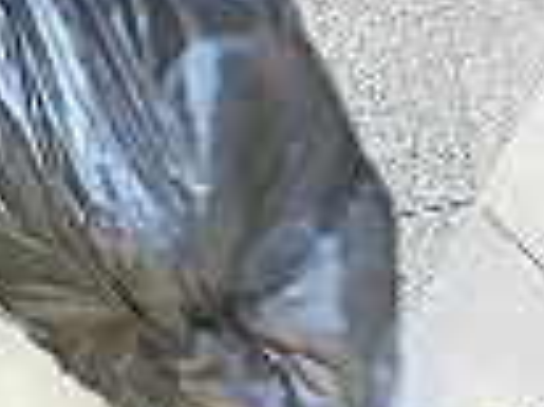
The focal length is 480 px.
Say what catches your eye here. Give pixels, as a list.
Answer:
- black trash bag (129, 145)

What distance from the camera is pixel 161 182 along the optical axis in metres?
0.153

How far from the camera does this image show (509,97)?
1.205 meters

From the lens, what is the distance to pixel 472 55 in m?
1.157

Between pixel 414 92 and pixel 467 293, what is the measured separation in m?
0.467

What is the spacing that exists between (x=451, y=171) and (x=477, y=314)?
1.097ft

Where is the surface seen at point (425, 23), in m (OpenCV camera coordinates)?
(0.336, -0.396, 1.096)

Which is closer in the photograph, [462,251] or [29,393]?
[29,393]

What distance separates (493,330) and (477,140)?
0.445 metres

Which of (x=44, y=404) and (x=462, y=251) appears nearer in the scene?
(x=44, y=404)

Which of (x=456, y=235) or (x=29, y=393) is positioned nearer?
(x=29, y=393)

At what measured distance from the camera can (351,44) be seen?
1002 mm

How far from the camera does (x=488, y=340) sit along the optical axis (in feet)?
3.701

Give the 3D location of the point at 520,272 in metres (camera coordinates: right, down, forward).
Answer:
(0.599, 0.168, 1.194)

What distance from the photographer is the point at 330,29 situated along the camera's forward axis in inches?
38.69

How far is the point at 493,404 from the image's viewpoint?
44.06 inches

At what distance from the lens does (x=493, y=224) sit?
116.6 centimetres

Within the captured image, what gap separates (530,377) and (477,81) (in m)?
0.720
